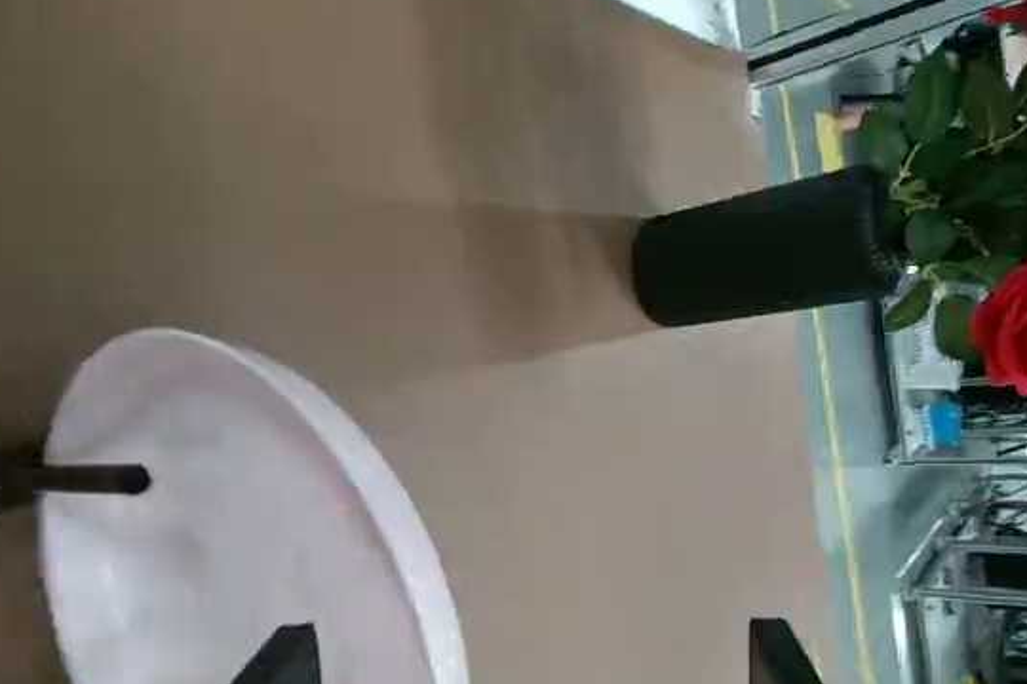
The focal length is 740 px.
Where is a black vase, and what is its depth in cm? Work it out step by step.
Location: (771, 249)
Edges: (632, 266), (903, 227)
Size in pixels = √((903 - 632)² + (266 - 227)²) = 274 px
Real size ≈ 20.1 cm
Distance from the camera = focal length · real size / size in pixels = 740 · 20.1 / 274 = 54.3 cm
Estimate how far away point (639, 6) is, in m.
0.649
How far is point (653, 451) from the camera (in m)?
0.594
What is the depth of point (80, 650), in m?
0.265
